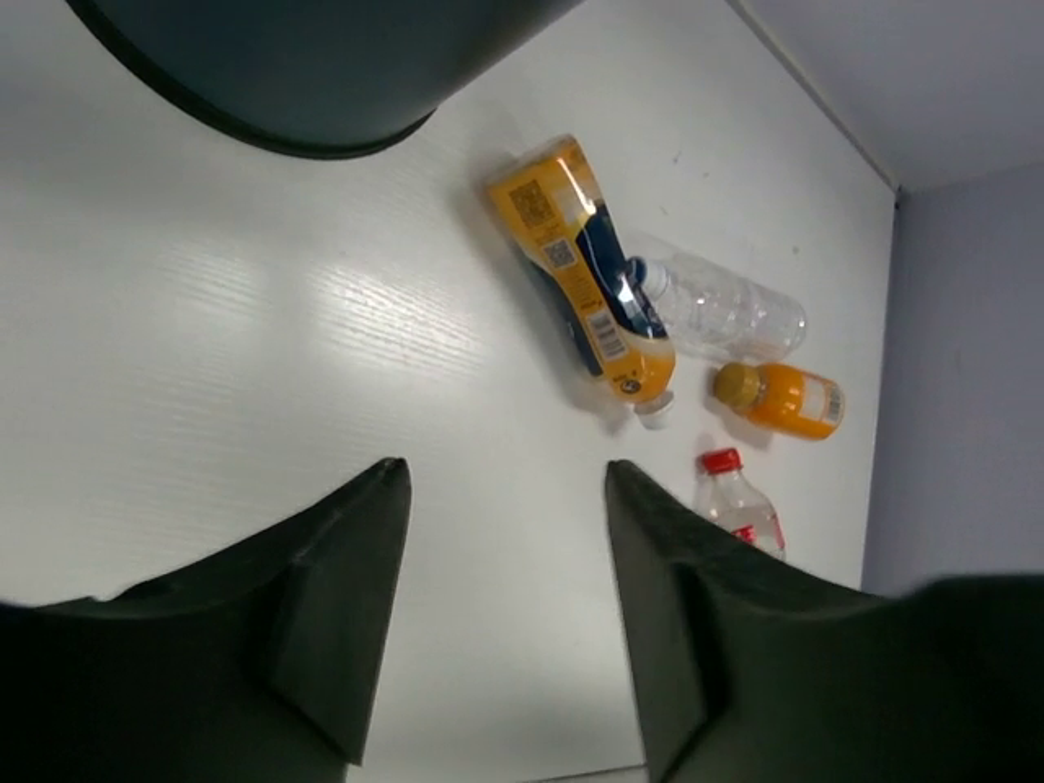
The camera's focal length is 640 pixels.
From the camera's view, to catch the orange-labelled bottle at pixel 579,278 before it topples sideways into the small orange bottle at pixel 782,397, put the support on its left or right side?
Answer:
Right.
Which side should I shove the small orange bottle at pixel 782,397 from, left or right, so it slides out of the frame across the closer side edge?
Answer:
Left.
